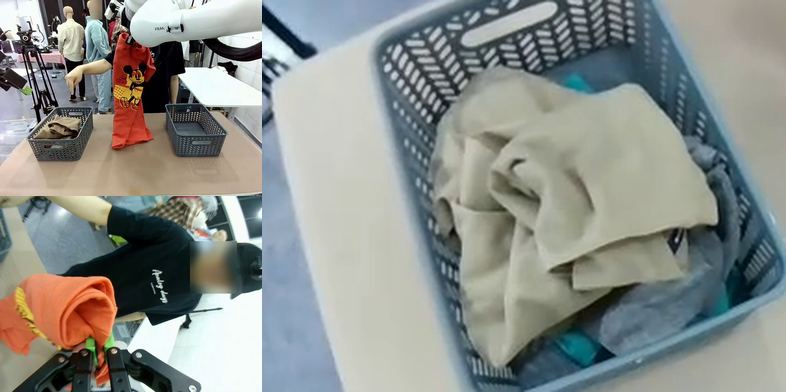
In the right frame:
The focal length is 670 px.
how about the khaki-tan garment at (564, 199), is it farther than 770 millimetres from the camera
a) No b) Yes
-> a
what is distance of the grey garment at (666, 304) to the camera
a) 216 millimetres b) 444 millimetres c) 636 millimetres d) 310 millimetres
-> b
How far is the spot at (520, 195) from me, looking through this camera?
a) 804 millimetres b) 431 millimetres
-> b
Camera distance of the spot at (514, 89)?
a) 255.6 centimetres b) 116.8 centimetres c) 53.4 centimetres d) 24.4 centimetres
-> c
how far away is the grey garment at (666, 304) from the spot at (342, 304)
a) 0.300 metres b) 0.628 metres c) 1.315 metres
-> a
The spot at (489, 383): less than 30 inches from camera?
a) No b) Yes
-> b
